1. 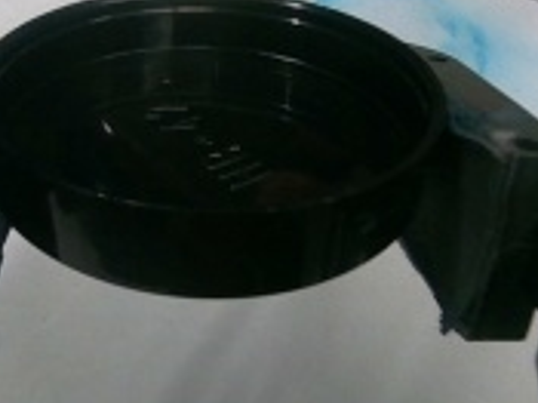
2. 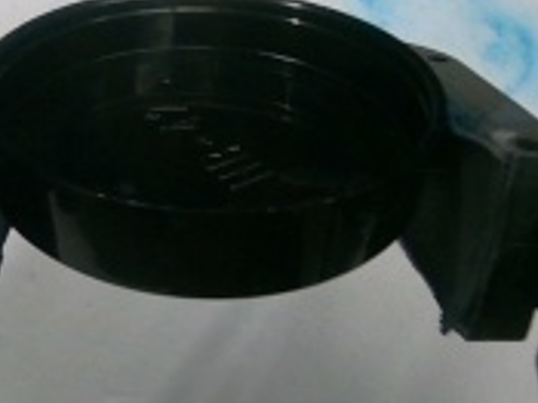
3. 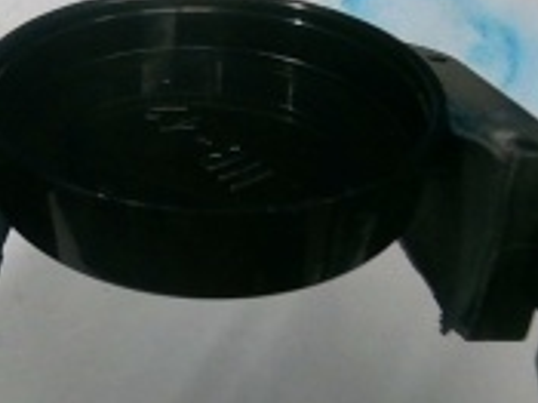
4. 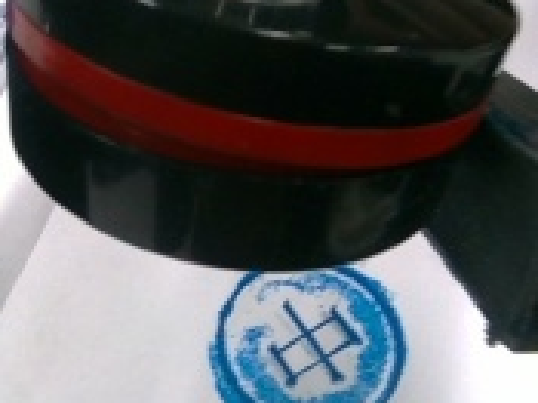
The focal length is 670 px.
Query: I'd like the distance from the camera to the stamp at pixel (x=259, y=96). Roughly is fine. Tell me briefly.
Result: Close to 7 cm.
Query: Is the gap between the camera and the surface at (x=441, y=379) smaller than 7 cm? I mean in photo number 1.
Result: nope
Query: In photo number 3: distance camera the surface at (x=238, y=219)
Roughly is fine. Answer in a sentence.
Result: It's about 6 cm away.
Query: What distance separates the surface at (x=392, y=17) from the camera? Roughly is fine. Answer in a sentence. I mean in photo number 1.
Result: The depth is 18 cm.
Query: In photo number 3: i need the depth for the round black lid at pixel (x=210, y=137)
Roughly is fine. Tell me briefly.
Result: Around 8 cm.
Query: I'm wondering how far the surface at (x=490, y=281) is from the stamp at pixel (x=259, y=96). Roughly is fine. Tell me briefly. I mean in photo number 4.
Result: Just about 4 cm.
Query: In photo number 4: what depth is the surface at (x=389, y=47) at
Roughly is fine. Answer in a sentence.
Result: It's about 7 cm away.
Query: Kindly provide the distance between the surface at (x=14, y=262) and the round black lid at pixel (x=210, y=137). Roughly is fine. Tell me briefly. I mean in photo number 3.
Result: 9 cm
